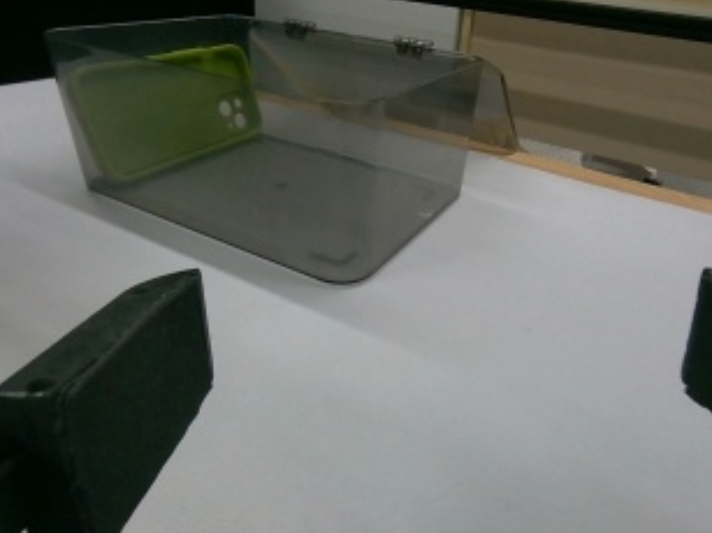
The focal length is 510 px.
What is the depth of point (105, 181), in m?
0.327
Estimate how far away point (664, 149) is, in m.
1.332
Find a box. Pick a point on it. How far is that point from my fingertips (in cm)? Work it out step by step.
Where the fingertips would meet: pixel (442, 293), depth ≈ 11.2 cm
Box: pixel (274, 133), depth ≈ 24.0 cm
Ahead = object depth - fingertip depth = 24.0 - 11.2 = 12.8 cm
Right of the fingertips ≈ -7.0 cm
Down from the fingertips ≈ -6.7 cm
Total distance = √(ahead² + right² + down²) = √(12.8² + (-7.0)² + (-6.7)²) = 16.1 cm
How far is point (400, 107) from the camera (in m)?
0.241
